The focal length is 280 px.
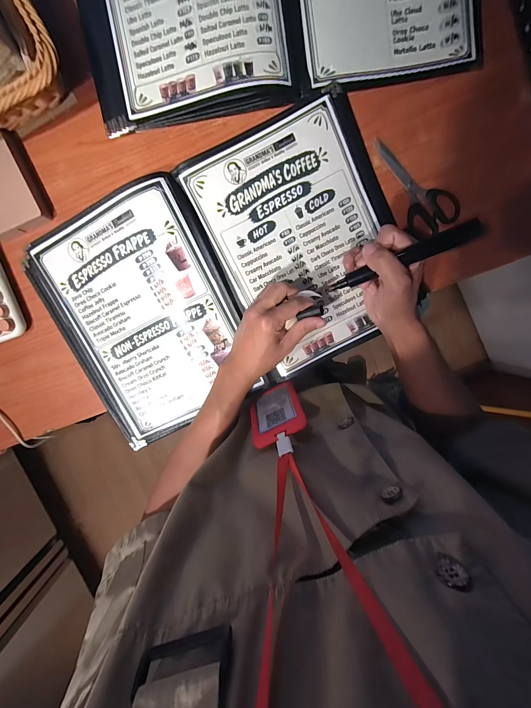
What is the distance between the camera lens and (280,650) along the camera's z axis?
16.2 centimetres

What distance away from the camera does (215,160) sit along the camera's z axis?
1.167 feet

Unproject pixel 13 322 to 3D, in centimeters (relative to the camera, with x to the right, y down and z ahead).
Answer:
(-35.2, -4.4, 38.5)

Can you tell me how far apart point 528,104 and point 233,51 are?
381mm

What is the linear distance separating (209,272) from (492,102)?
0.427 meters

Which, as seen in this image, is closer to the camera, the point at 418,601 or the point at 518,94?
the point at 418,601

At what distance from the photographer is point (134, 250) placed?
0.357 metres

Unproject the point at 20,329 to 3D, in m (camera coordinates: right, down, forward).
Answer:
(-0.347, -0.035, 0.390)

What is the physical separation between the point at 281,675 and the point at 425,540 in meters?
0.115

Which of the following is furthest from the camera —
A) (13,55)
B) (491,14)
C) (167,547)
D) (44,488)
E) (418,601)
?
(44,488)

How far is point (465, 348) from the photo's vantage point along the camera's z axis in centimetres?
141.8

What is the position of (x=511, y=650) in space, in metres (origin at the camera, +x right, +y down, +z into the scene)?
(0.116, 0.139, 0.130)

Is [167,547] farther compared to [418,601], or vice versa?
[167,547]

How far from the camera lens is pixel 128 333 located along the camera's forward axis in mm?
392

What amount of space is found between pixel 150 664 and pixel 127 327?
0.341 meters

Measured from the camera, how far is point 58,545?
49.18 inches

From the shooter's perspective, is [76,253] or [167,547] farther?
[76,253]

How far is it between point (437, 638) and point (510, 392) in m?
1.615

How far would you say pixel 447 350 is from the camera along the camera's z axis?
1.470 m

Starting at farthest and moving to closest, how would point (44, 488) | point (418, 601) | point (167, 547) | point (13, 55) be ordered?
1. point (44, 488)
2. point (13, 55)
3. point (167, 547)
4. point (418, 601)

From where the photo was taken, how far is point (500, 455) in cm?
26.0

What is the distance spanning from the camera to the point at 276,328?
12.41 inches

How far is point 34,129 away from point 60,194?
0.279ft
